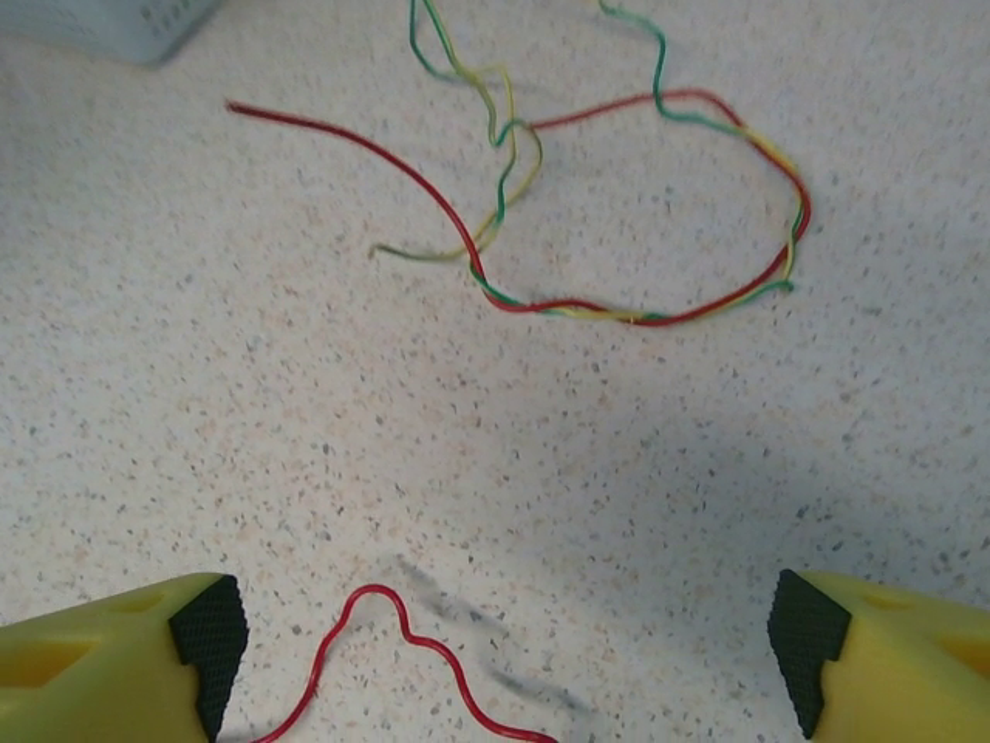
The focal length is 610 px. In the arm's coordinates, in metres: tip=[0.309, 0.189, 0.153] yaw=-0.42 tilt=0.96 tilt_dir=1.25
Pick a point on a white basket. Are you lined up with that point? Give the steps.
White basket: pixel (143, 31)
Where the gripper would land if lowered straight down: (557, 658)
Error right in the image ≈ -0.245 m
Error up in the image ≈ 0.364 m
Image right, in the arm's axes = (cos(yaw), sin(yaw)) = (cos(-0.42), sin(-0.42)) = (0.913, -0.408)
Image up, in the arm's axes = (-sin(yaw), cos(yaw)) = (0.408, 0.913)
Move = error right × image right + error up × image up = -0.245 × (0.913, -0.408) + 0.364 × (0.408, 0.913) = (-0.075, 0.432) m
New position = tip + move = (0.309, 0.189) + (-0.075, 0.432) = (0.234, 0.621) m
Distance to move = √((-0.075)² + 0.432²) = 0.438 m
Lined up (within 0.02 m)? 0.438 ≥ 0.02, so no
